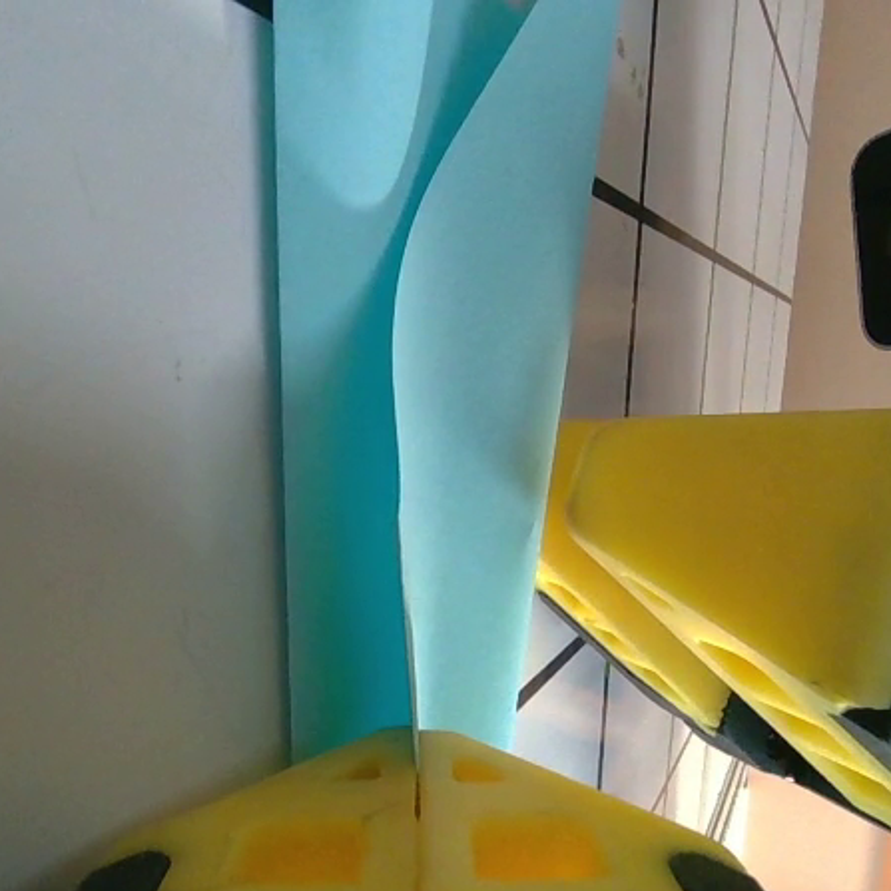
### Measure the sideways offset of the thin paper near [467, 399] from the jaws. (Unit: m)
Right: 0.007 m.

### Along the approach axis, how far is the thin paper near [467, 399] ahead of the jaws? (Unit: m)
About 0.025 m.

